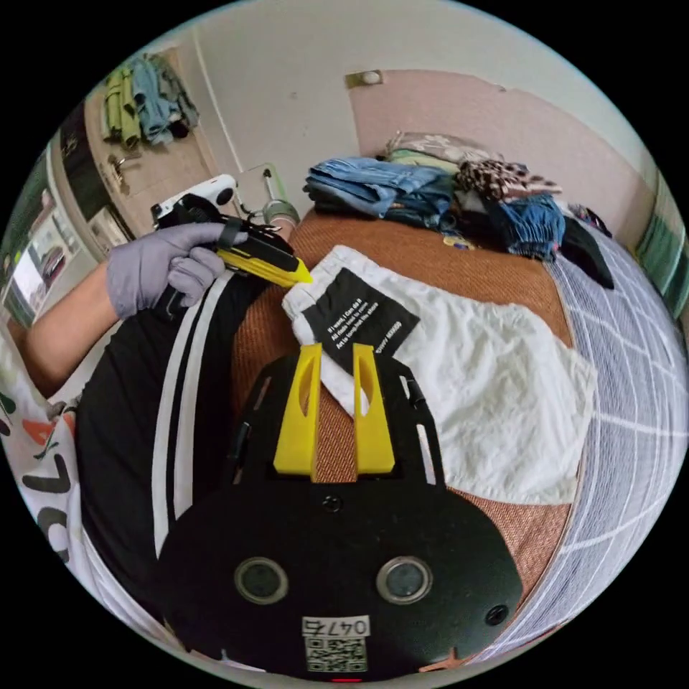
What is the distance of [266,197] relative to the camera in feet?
3.638

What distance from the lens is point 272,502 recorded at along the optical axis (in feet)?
0.143

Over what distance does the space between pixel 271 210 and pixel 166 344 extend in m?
0.655

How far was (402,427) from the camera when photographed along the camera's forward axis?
0.072 m

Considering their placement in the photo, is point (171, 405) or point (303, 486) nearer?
point (303, 486)

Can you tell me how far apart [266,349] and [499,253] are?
0.481 m

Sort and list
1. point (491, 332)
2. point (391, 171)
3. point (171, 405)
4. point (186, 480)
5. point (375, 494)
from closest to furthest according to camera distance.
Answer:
1. point (375, 494)
2. point (186, 480)
3. point (171, 405)
4. point (491, 332)
5. point (391, 171)

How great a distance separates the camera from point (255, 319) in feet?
1.046

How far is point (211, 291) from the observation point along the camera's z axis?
241 mm

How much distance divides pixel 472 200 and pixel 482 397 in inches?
15.74

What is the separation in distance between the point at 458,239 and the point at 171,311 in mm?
516

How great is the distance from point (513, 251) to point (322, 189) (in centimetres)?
45.3

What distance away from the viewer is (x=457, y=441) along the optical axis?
17.7cm

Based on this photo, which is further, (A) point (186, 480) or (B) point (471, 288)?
(B) point (471, 288)

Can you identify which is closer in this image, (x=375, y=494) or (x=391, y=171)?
(x=375, y=494)

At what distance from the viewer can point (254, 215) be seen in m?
1.209

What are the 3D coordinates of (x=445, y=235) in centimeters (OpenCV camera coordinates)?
(21.8, -25.1, 37.3)

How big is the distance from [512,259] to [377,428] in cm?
45.4

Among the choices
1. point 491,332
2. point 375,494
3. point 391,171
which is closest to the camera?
point 375,494

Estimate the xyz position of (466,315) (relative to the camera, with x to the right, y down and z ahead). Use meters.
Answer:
(0.159, -0.045, 0.240)

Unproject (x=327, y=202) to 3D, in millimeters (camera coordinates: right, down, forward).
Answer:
(-51, -387, 449)

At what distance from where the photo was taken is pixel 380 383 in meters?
0.090

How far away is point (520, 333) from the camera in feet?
0.686
